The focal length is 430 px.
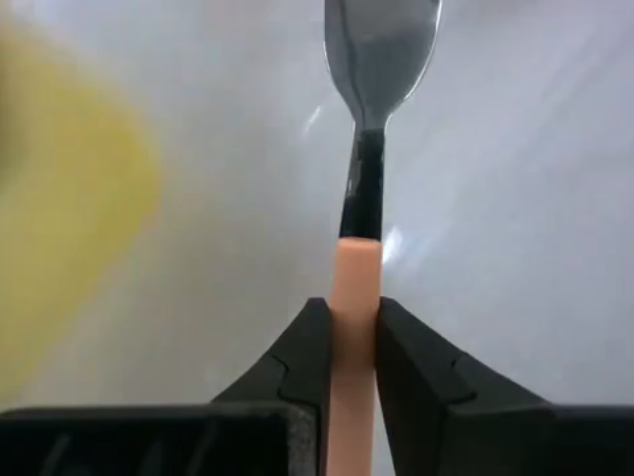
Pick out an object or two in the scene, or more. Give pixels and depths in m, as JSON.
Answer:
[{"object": "orange-handled fork", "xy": [357, 286], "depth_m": 0.096}]

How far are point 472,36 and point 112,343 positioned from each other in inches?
8.87

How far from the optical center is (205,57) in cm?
19.5

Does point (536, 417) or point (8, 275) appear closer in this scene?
point (536, 417)

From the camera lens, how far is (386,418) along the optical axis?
90 millimetres

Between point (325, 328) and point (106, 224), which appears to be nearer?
point (325, 328)

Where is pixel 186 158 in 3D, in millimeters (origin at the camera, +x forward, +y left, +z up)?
(198, 60, 37)

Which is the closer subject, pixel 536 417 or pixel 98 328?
pixel 536 417

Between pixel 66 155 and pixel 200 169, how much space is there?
59mm

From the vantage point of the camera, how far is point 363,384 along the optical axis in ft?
0.313

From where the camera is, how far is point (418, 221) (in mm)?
209

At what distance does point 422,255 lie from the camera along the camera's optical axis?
0.209m

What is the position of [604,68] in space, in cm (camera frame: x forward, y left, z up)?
(21.5, -14.4, 8.5)

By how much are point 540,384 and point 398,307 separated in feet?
0.529

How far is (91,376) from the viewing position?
197 mm

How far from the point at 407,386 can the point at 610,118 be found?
211 mm

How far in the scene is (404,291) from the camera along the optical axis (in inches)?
8.23

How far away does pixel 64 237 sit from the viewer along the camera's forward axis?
0.190m
